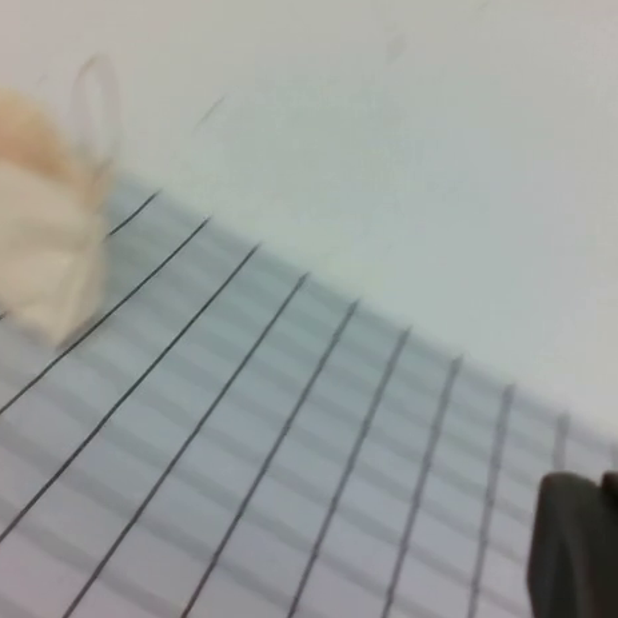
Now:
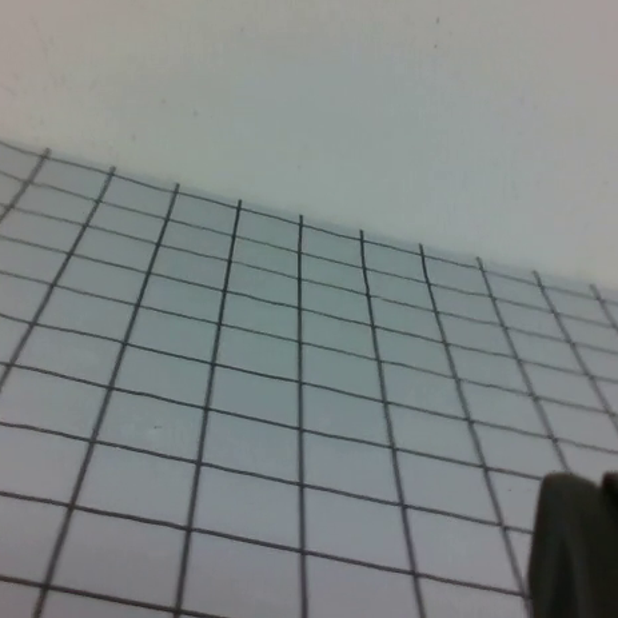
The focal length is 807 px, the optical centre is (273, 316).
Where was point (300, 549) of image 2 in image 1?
out of view
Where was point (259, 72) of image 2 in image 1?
[463, 229]
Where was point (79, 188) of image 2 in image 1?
[277, 288]
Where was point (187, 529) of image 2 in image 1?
out of view
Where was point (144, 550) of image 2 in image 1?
out of view
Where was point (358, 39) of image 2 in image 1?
[564, 224]
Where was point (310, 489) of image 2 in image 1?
out of view
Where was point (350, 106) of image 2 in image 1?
[541, 277]
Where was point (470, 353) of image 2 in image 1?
hidden
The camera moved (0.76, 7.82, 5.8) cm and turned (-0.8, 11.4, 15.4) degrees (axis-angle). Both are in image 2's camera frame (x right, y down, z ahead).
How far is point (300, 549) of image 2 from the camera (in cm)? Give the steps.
Same point in image 1: out of view, so can't triangulate
Estimated depth ≈ 35.7 cm
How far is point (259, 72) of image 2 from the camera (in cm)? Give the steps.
Same point in image 1: (463, 229)
Lens distortion: small
With the camera's turn undone = (463, 229) rotated by (0.8, -11.4, -15.4) degrees = (271, 195)
Shift in y = 195 - 72 = 123 px
Pixels from centre = 195 - 316 = -121 px
Depth = (focal length · move down - pixels from centre · move ahead) / shift = (807 · 7.82 - (-121) · 5.8) / 123 = (6310.74 - (-701.8)) / 123 = 7012.54 / 123 = 57.0 cm
